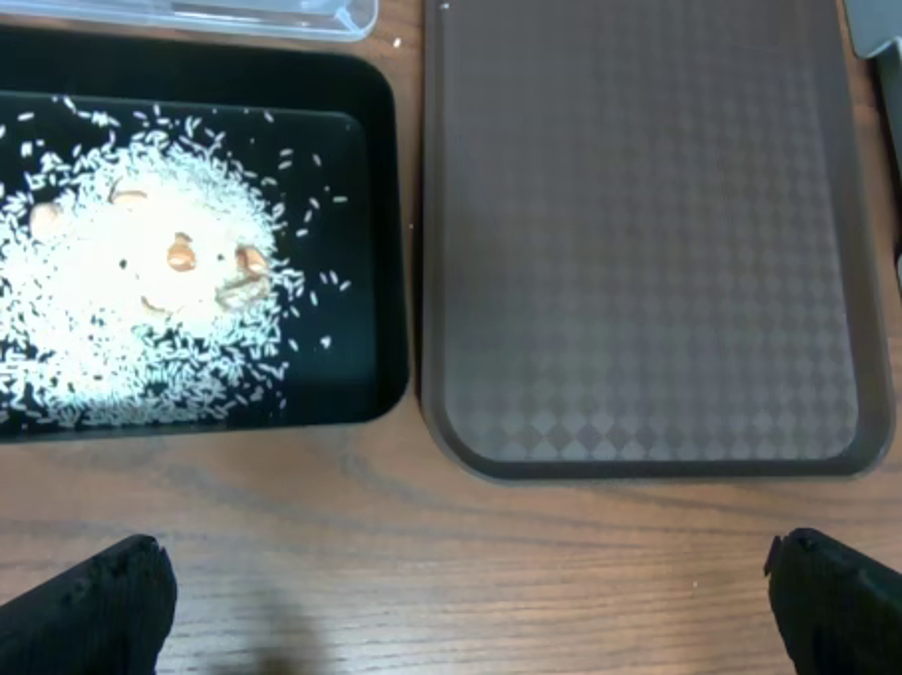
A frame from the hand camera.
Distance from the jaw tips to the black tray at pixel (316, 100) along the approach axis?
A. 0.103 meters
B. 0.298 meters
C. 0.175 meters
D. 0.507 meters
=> B.
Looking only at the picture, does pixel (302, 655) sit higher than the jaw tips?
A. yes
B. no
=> B.
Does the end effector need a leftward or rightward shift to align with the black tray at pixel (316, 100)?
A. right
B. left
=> B.
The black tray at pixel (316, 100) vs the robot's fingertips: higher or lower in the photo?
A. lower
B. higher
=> B.
